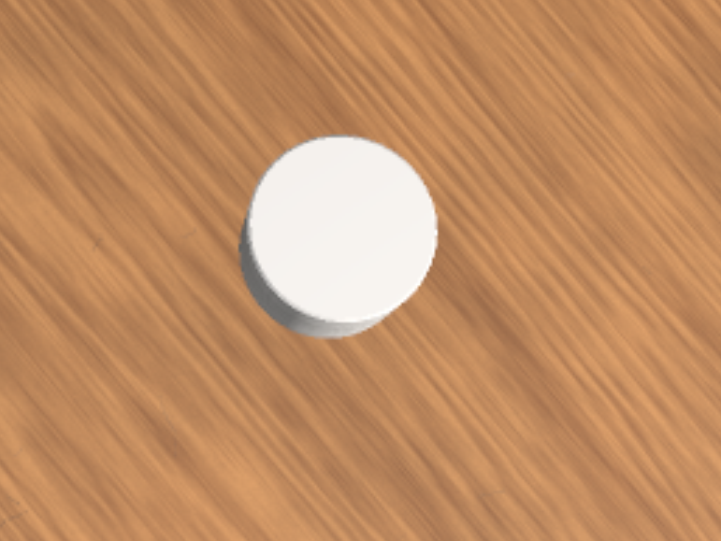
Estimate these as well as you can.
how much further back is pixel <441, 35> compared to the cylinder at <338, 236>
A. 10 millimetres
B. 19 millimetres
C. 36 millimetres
C. 36 millimetres

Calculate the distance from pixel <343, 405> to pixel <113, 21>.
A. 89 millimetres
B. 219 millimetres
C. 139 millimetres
A. 89 millimetres

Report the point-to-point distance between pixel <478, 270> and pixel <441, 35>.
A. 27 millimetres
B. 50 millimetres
B. 50 millimetres

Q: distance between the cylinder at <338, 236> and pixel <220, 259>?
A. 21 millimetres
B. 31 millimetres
B. 31 millimetres

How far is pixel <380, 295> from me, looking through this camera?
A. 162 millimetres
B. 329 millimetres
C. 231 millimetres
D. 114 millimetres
C. 231 millimetres

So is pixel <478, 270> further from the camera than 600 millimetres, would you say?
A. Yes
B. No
B. No

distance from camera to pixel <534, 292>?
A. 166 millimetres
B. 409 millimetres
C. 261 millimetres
C. 261 millimetres

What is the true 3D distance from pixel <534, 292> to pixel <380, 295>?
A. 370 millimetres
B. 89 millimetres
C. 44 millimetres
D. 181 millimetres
C. 44 millimetres

